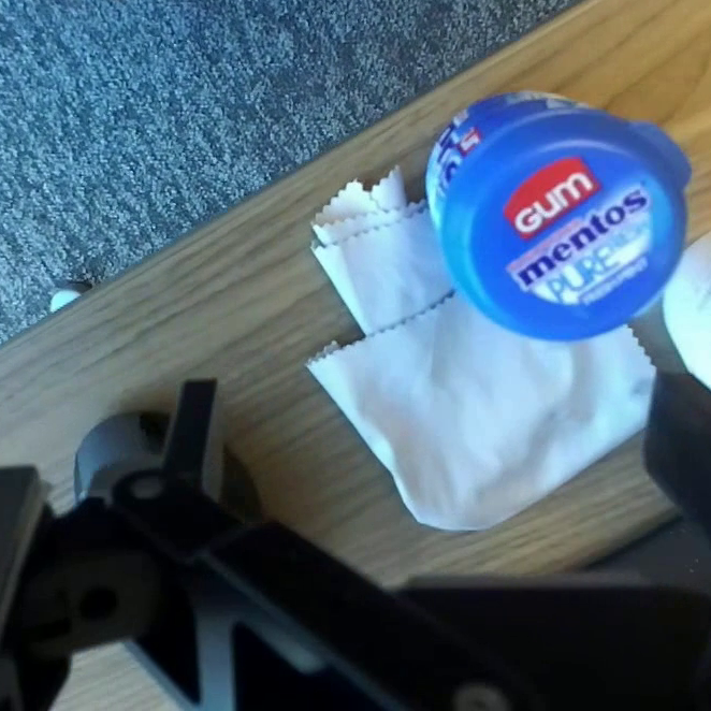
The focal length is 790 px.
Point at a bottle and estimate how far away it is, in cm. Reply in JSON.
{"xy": [566, 223], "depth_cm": 17.7}
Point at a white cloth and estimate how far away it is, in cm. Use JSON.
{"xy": [502, 422], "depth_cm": 29.3}
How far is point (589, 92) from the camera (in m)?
0.257
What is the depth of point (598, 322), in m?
0.185
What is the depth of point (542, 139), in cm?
17.4
